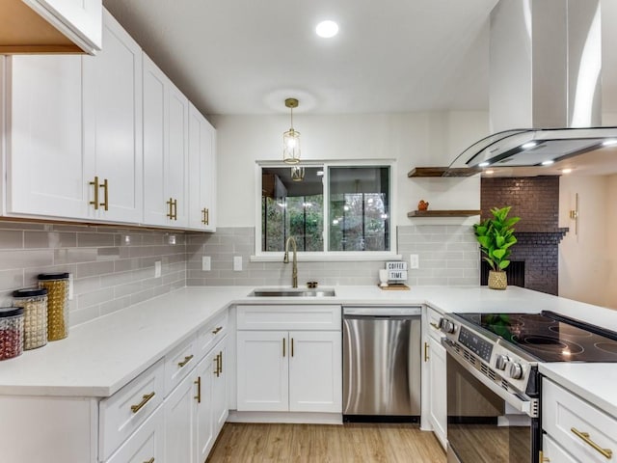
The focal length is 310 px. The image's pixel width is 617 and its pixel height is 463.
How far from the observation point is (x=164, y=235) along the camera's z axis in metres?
2.50

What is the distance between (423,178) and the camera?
2869 millimetres

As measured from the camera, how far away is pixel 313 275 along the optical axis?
289cm

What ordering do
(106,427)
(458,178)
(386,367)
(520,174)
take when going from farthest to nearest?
1. (520,174)
2. (458,178)
3. (386,367)
4. (106,427)

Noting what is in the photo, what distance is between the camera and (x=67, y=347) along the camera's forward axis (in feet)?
4.09

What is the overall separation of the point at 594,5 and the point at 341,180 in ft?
6.48

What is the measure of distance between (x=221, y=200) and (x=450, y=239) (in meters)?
2.16

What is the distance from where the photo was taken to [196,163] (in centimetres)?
239

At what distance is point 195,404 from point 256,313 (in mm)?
798

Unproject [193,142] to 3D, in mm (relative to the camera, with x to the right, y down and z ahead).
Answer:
(-855, -662, 2316)

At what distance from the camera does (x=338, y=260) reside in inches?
114

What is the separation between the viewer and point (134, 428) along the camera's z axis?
1066 mm

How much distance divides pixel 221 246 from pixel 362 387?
1.70 m

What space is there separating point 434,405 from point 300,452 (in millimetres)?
948

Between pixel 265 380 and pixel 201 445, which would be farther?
pixel 265 380

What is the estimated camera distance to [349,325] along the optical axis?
228 centimetres

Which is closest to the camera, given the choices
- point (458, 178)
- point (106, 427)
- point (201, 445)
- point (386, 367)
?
point (106, 427)

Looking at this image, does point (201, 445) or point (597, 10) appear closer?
point (597, 10)

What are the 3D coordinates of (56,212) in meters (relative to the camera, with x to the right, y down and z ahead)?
(-0.86, -0.06, 1.07)

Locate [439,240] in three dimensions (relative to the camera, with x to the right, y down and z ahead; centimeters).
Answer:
(120, 8, 287)

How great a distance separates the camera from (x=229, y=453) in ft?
6.65

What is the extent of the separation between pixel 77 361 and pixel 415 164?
2.76 meters

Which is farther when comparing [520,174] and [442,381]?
[520,174]
